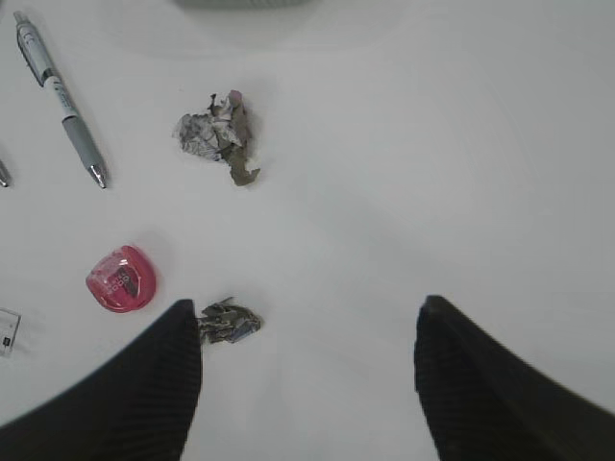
[request] What lateral correction lines the TCP up with the paper ball in cm?
[reply] left: 4.6
[request] Homework: in the wrist camera image, how far above or below the gripper axis is the paper ball in cm?
[reply] down: 11.4
[request] find the forward offset of the paper ball from the fingertips along the approach axis
(Unit: cm)
[reply] 14.5
